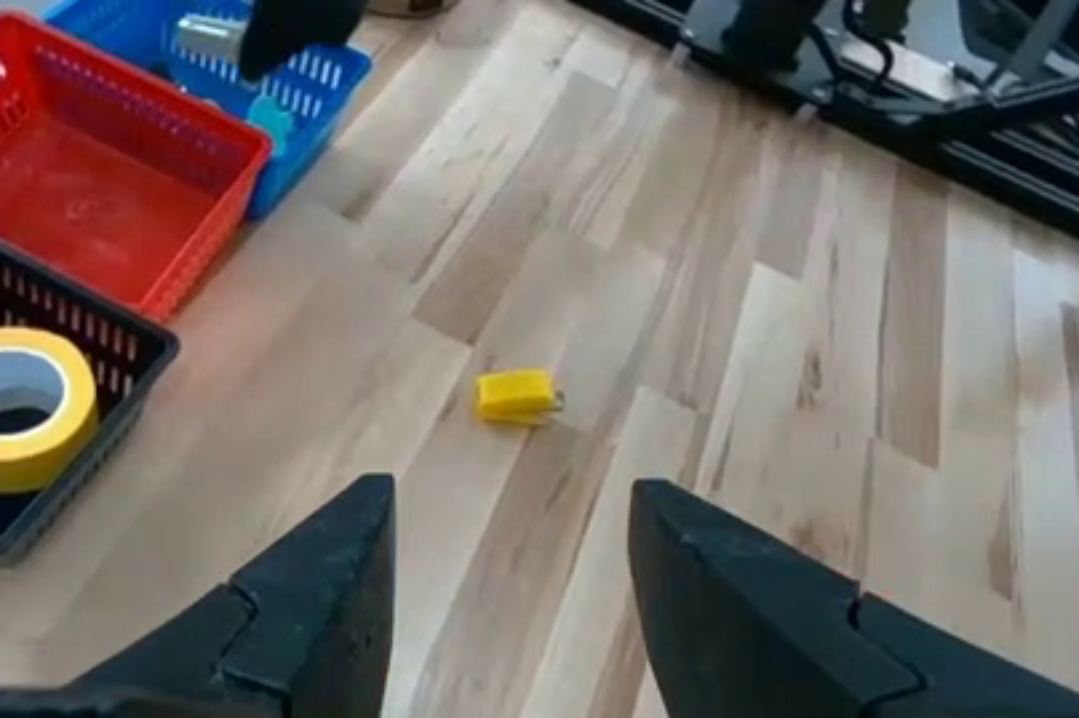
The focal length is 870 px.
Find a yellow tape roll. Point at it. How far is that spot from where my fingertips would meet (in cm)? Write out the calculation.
Where the fingertips would meet: at (519, 532), depth ≈ 11.0 cm
Yellow tape roll: at (14, 372), depth ≈ 33.4 cm
Ahead = object depth - fingertip depth = 33.4 - 11.0 = 22.4 cm
Right of the fingertips ≈ -17.5 cm
Down from the fingertips ≈ -2.3 cm
Distance = √(ahead² + right² + down²) = √(22.4² + (-17.5)² + (-2.3)²) = 28.5 cm
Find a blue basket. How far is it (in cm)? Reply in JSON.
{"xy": [126, 12], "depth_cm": 49.3}
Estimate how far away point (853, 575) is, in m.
0.431
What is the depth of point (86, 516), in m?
0.356
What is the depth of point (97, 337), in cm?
36.2
